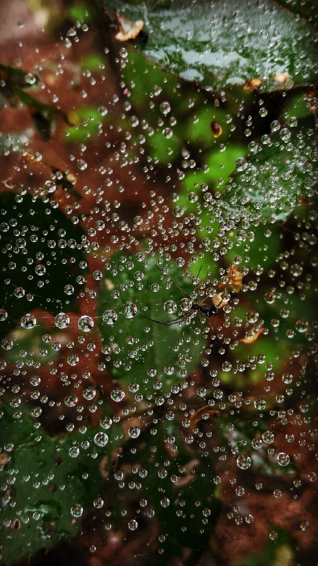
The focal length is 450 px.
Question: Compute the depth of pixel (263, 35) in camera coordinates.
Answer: 7.7 centimeters

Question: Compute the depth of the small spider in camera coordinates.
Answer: 7.9 centimeters

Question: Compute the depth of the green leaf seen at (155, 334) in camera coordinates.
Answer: 7.8 centimeters

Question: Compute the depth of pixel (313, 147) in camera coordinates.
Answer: 7.9 centimeters

